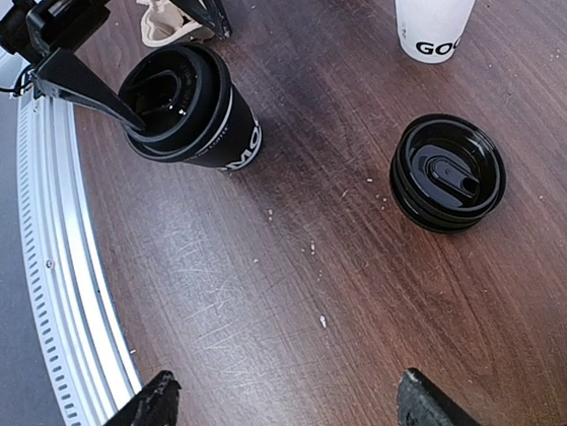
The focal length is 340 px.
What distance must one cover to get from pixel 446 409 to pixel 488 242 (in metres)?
0.229

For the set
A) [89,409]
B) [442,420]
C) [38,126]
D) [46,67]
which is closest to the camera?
[442,420]

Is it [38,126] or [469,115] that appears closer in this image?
[469,115]

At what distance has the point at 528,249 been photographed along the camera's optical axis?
241 millimetres

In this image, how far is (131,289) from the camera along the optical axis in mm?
311

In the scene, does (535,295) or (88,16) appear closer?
(88,16)

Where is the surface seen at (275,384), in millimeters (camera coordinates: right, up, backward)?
(-7, -141, -258)

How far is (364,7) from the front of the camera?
35.2cm

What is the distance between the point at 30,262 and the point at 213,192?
26.8cm

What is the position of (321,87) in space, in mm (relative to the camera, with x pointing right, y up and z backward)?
(38, 126, -329)

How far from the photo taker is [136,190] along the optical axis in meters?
0.344

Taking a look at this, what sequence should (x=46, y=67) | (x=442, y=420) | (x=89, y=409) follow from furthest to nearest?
(x=89, y=409), (x=46, y=67), (x=442, y=420)

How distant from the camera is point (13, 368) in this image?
0.315m

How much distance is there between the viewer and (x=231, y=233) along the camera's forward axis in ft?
1.002

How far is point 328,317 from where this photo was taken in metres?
0.265

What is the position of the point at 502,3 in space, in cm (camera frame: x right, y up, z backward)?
(27.6, 26.1, -31.5)

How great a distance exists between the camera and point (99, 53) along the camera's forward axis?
1.457 feet

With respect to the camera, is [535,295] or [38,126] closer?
[535,295]

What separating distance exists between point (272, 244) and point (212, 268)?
5.8cm

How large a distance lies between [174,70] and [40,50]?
9.7 cm

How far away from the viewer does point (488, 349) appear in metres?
0.227

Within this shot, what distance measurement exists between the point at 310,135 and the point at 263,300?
6.12 inches

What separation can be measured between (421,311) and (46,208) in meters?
0.439
